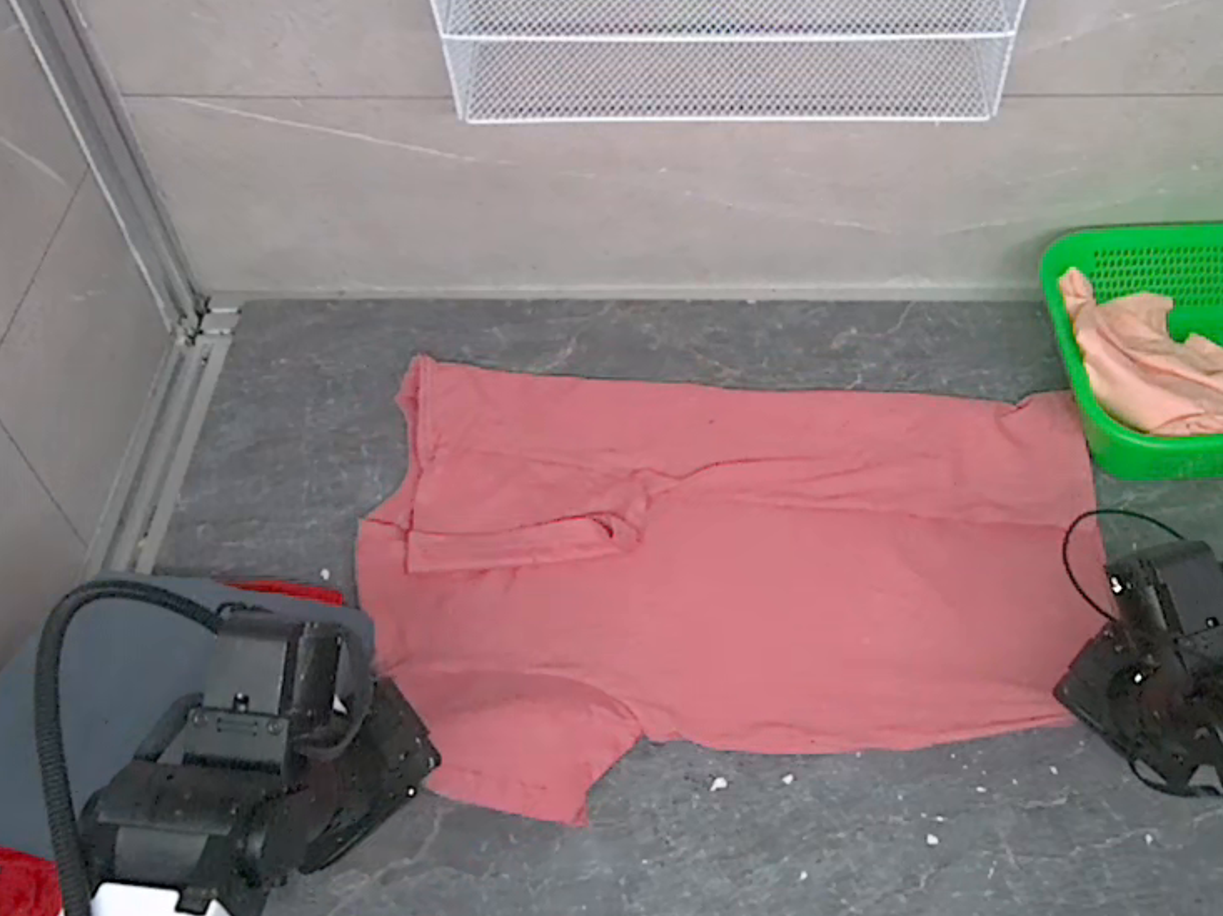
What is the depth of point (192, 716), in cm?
58.5
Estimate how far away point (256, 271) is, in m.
1.25
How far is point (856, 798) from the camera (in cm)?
90.7
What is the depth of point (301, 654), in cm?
60.8
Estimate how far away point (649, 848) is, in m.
0.88
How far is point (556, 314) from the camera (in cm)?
121.7
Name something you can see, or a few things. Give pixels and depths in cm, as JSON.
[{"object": "green plastic laundry basket", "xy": [1190, 352], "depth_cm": 113.3}]
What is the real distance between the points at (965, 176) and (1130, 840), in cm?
60.5
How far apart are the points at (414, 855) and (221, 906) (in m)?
0.39
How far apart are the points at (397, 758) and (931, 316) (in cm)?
72.1
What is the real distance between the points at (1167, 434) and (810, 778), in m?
0.41
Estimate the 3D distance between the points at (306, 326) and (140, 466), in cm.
20.3
